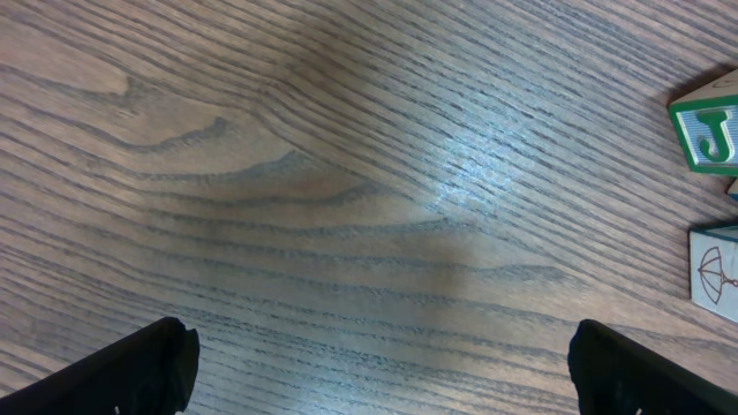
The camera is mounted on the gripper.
Query: From the gripper's perspective, how far above or below its aim is the blue-faced cube at (703, 111)? Tell me briefly.
Result: Target offset 1.8 in up.
Query: Estimate how far the blue-faced cube at (703, 111) sits to the left or right of the gripper tips. Tell me briefly.
Result: From here, 4.5 in to the right.
Query: Advance the TCP 0.91 in along its approach direction: would it remain short of the blue-faced cube at (703, 111)? (Y/N)
Result: Y
